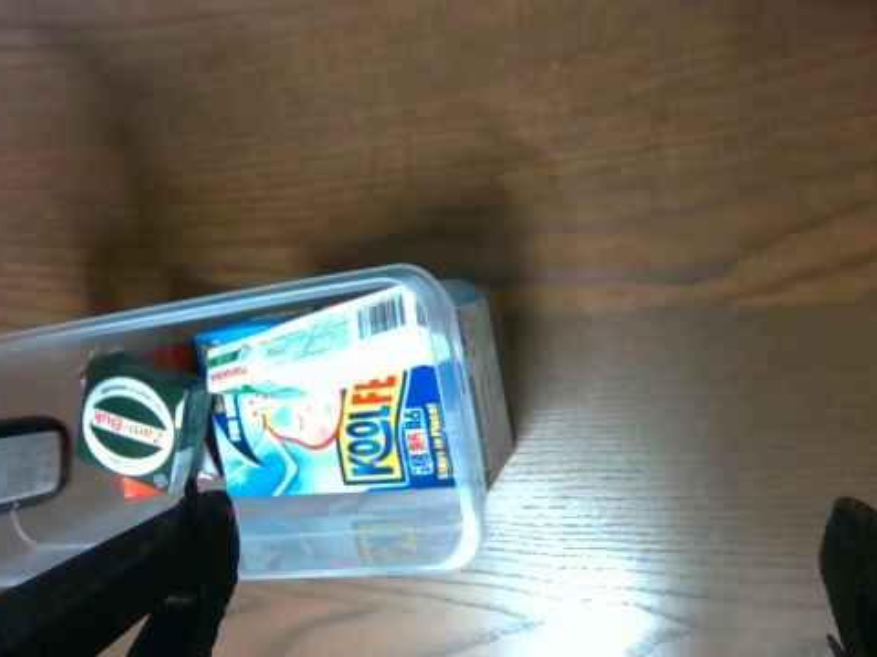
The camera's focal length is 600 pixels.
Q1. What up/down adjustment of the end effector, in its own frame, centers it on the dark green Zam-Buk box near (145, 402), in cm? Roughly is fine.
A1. It's 10 centimeters down.

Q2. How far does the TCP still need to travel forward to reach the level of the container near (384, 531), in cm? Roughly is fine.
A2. Looks like 17 centimeters.

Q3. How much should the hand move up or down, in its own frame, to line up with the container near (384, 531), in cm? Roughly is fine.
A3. You'd move 16 centimeters down.

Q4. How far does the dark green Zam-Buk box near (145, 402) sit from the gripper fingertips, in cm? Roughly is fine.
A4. Close to 31 centimeters.

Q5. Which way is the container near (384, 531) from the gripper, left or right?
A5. Going by the photo, left.

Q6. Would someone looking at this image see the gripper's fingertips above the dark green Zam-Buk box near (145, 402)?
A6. No.

